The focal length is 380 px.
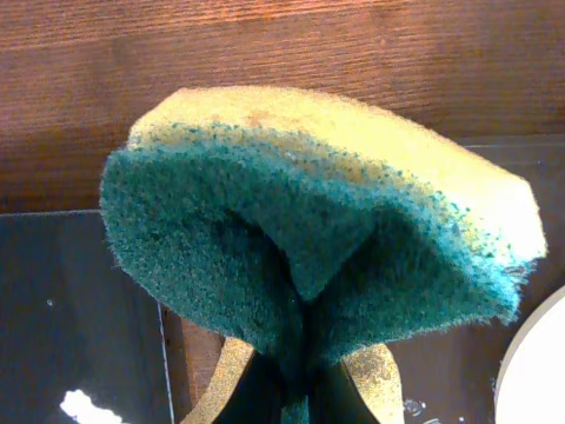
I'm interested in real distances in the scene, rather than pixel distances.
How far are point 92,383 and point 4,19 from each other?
0.761 feet

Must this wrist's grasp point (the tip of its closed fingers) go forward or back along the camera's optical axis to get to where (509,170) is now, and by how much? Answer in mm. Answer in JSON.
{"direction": "forward", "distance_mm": 114}

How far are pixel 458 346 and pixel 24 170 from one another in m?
0.290

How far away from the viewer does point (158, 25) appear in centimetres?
22.1

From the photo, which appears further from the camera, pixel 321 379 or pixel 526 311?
pixel 526 311

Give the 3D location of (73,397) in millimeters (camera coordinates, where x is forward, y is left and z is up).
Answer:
(263, 141, -125)

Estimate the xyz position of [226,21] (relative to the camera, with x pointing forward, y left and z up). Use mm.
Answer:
(216, 31, 107)

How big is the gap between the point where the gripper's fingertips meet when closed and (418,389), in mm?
180

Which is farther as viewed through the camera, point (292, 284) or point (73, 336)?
point (73, 336)

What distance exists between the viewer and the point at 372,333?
6.7cm

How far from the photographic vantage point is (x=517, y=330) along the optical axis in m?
0.222

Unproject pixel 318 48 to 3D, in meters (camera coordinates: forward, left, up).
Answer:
(0.213, -0.020, 0.091)

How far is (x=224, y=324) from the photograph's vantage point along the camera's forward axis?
0.078m

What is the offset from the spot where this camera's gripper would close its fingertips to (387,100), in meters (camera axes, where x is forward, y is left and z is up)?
(0.117, -0.056, 0.097)

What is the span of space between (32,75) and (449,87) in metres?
0.243

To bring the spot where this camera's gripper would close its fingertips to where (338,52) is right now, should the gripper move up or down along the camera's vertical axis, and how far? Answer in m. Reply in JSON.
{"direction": "up", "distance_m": 0.123}

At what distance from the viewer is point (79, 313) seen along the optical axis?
0.251m

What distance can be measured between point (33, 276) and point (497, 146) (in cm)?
29.3

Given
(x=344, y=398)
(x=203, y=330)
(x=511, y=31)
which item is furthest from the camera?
(x=203, y=330)

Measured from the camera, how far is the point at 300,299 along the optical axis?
0.080 metres

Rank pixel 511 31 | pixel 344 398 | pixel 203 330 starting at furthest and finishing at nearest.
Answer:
pixel 203 330
pixel 511 31
pixel 344 398

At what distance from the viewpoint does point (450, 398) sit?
234 millimetres

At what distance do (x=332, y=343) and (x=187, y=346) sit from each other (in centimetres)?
19.7

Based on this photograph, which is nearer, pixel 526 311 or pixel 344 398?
pixel 344 398

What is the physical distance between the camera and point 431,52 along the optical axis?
0.206 meters

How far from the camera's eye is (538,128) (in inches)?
8.09

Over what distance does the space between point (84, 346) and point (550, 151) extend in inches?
12.17
